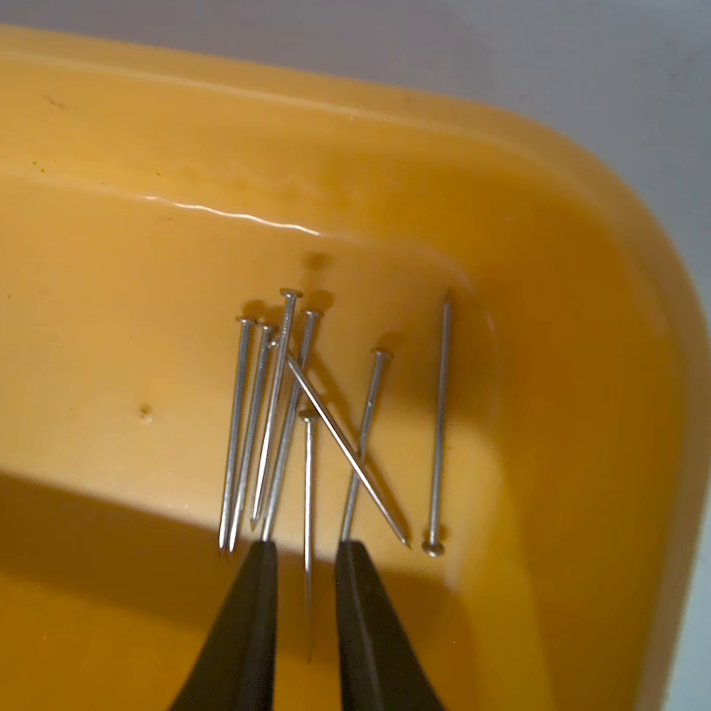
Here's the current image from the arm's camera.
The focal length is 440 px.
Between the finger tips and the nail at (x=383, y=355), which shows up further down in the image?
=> The finger tips.
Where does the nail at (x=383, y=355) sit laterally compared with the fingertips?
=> Right: 2.4 centimetres.
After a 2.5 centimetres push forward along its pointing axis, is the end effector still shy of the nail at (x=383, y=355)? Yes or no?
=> Yes.
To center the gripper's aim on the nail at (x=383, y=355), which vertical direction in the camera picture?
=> Up.
